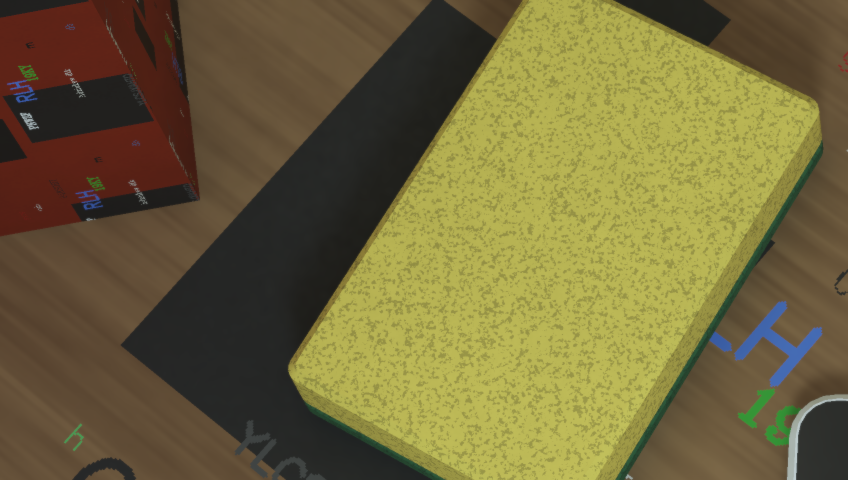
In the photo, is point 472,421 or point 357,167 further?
point 357,167

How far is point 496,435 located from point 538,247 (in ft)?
0.144

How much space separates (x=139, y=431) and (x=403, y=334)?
69 millimetres

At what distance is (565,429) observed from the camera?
29.42 inches

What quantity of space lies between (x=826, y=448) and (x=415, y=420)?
0.089 meters

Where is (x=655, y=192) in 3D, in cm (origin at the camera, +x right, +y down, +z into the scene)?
(5.0, -1.0, 76.4)

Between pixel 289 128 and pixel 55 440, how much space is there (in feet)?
0.296

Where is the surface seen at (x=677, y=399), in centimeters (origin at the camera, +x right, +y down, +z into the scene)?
(5.6, 3.5, 77.2)

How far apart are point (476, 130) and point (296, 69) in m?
0.060

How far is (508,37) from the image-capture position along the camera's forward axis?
78.4 centimetres

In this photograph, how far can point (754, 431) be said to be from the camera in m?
0.767

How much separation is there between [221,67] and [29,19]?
111mm

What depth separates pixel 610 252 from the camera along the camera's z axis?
761 millimetres

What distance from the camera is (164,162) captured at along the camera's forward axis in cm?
78.5

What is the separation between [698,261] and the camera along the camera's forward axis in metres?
0.757

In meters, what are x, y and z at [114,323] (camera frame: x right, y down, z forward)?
(-0.071, 0.019, 0.799)

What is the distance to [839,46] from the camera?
2.618 feet

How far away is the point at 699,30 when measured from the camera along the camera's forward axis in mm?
805

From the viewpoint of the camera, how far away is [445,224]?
76.9 centimetres
